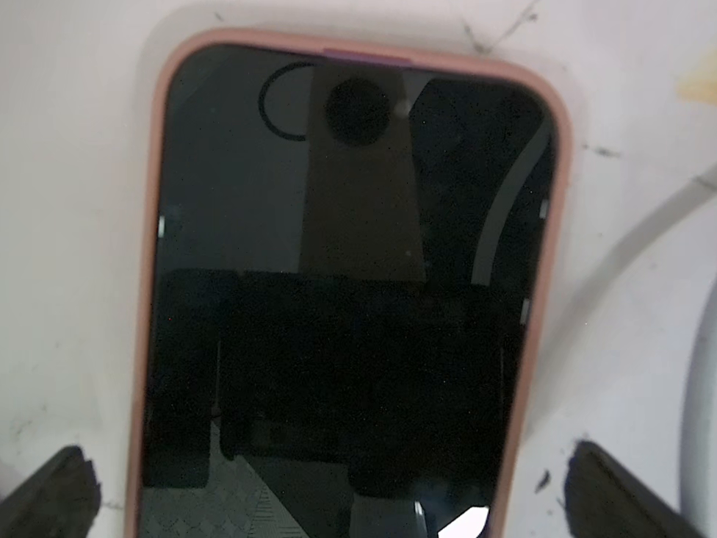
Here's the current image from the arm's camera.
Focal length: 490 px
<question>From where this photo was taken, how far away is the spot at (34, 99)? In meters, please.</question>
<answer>0.086m.</answer>
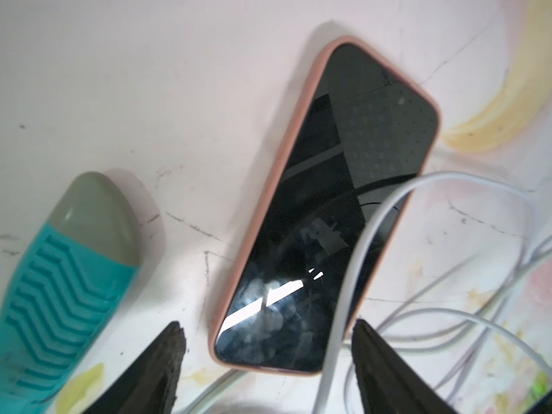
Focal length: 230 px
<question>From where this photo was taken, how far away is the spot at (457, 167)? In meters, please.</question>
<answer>0.146m.</answer>
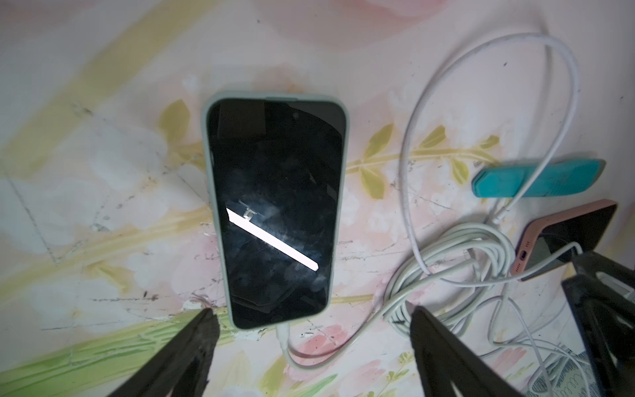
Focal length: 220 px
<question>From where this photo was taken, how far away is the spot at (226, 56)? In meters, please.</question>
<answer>0.102m.</answer>
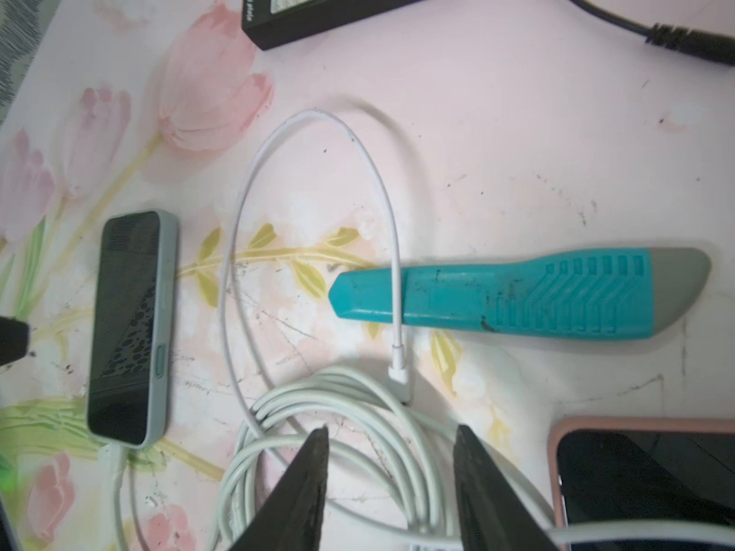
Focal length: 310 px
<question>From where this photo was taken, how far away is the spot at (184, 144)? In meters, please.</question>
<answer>0.237m.</answer>
